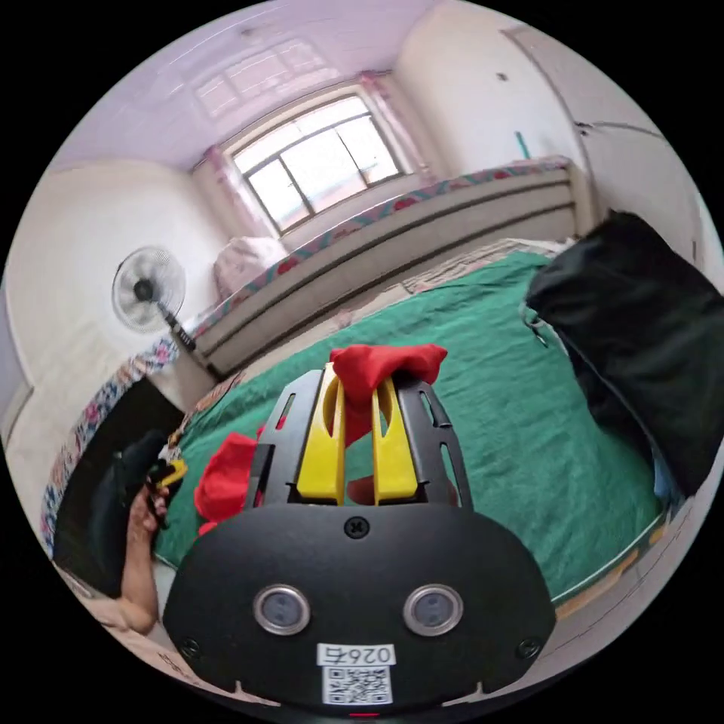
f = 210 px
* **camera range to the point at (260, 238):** 273.6 centimetres
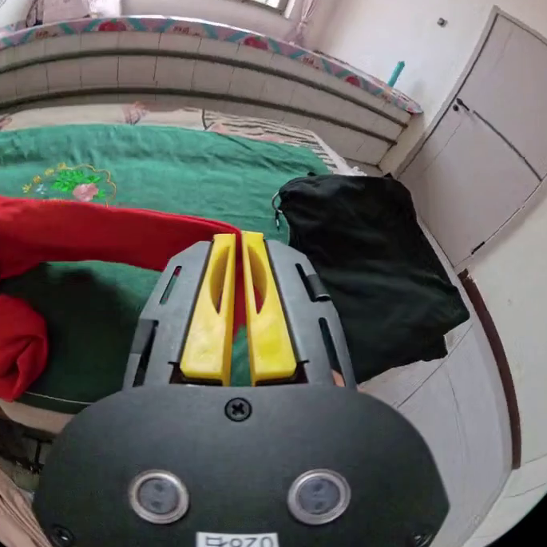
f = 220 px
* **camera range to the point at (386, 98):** 177.7 centimetres
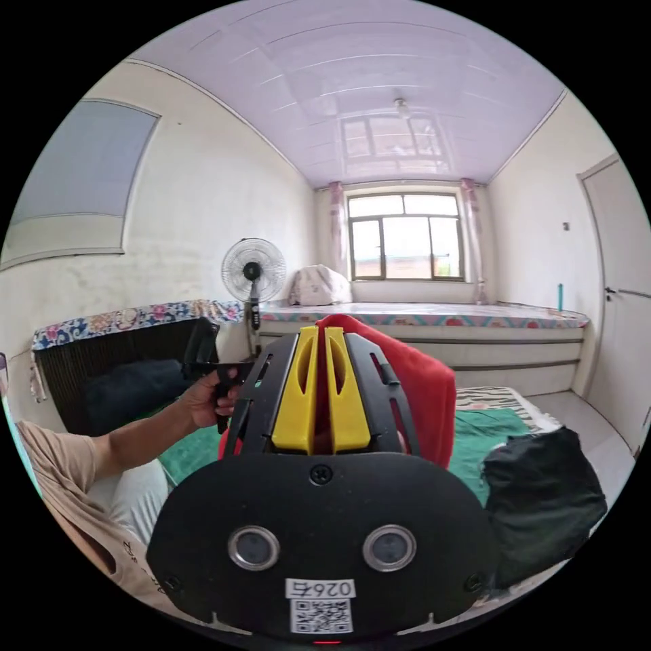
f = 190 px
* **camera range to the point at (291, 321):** 210.1 centimetres
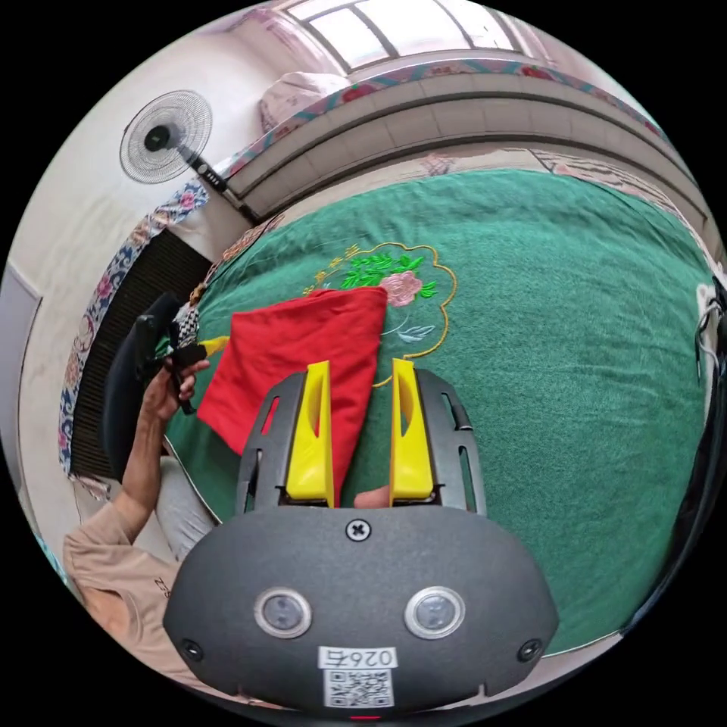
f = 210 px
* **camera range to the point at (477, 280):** 27.3 centimetres
